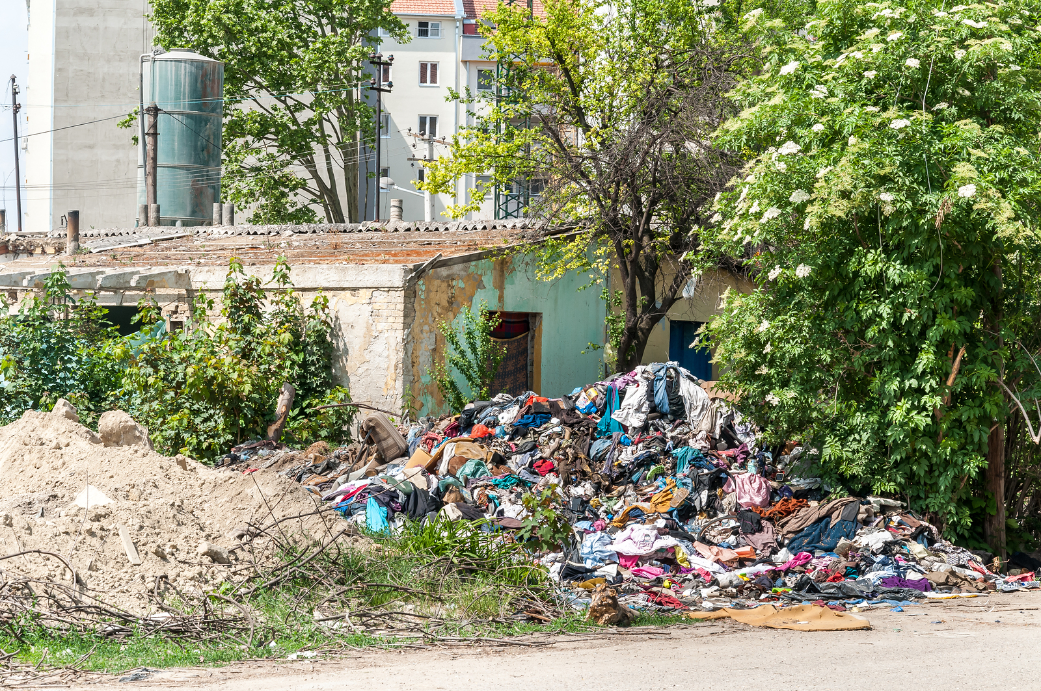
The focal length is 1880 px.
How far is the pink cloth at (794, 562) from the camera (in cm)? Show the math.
Opposite edges: (777, 567), (812, 555)
True size: about 32.3 cm
Size in the image = sqrt((812 - 777)^2 + (567 - 555)^2) = 37 px
Depth = focal length * true size / size in the image = 1880 * 32.3 / 37 = 1641.2 cm
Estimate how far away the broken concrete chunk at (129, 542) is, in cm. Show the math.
Opposite edges: (119, 523), (137, 565)
True size: about 30.7 cm
Size in the image = sqrt((137 - 119)^2 + (565 - 523)^2) = 46 px
Depth = focal length * true size / size in the image = 1880 * 30.7 / 46 = 1254.7 cm
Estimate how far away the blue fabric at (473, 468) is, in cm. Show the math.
Opposite edges: (455, 476), (489, 470)
True size: about 36.4 cm
Size in the image = sqrt((489 - 455)^2 + (476 - 470)^2) = 35 px
Depth = focal length * true size / size in the image = 1880 * 36.4 / 35 = 1955.2 cm
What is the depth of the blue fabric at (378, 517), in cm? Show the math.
Opposite edges: (372, 496), (373, 532)
True size: about 32.7 cm
Size in the image = sqrt((373 - 372)^2 + (532 - 496)^2) = 36 px
Depth = focal length * true size / size in the image = 1880 * 32.7 / 36 = 1707.7 cm
